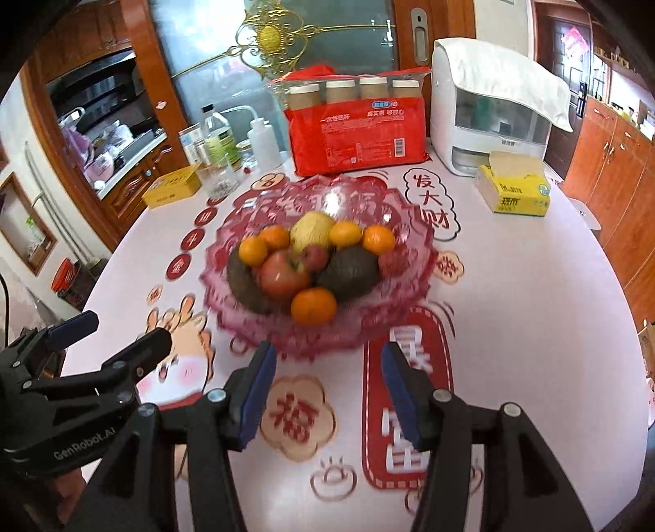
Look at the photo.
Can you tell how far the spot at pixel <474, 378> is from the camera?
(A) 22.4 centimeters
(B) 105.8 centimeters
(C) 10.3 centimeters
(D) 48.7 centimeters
A
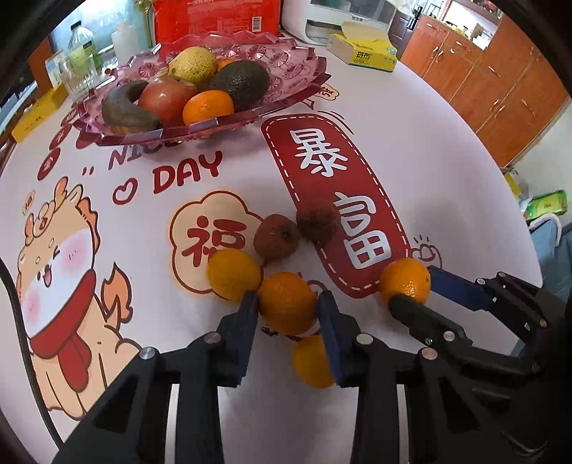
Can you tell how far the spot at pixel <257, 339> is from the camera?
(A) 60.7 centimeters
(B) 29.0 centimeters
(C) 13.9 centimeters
C
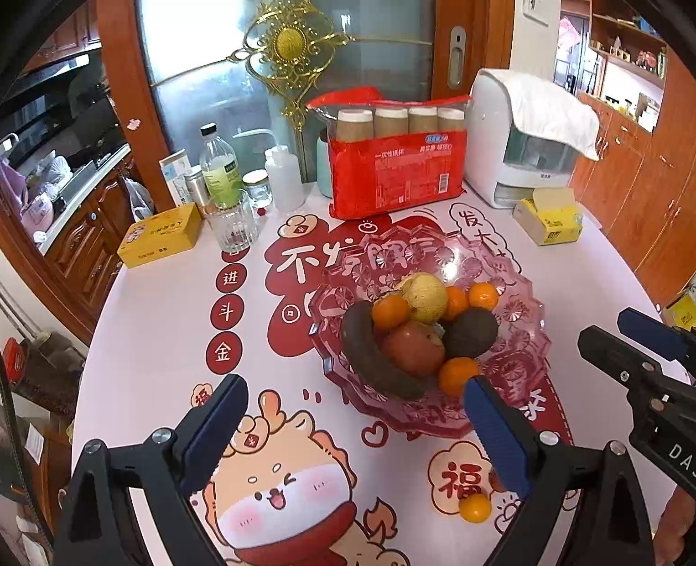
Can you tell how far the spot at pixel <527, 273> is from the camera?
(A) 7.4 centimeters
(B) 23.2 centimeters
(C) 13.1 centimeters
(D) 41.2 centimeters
D
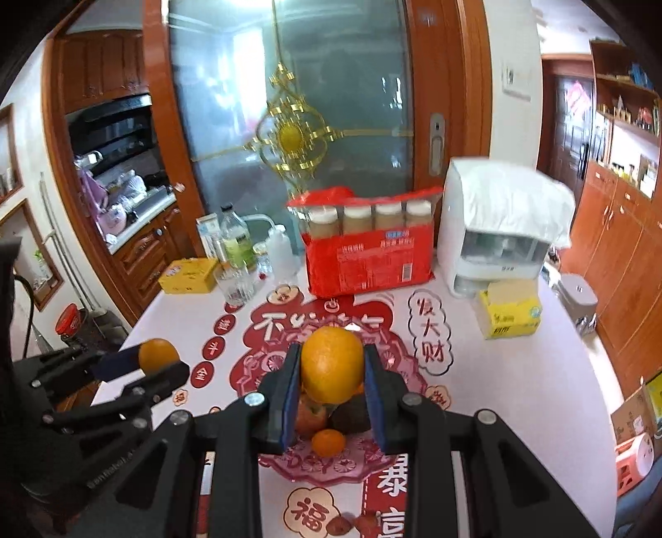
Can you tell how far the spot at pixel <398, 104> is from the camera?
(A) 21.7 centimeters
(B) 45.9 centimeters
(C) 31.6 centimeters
B
